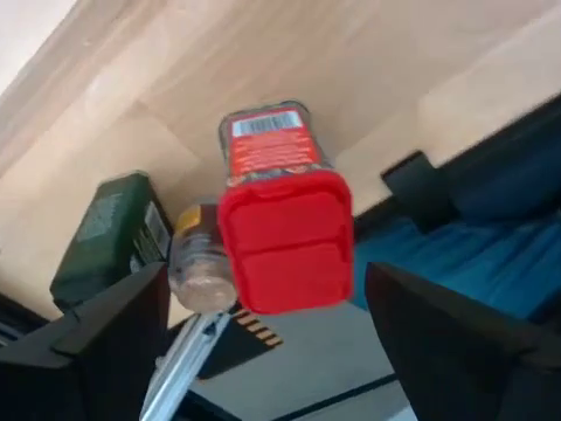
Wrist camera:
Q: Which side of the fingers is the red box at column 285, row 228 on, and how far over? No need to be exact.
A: 11 millimetres right
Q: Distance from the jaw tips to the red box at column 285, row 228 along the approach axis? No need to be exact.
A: 31 millimetres
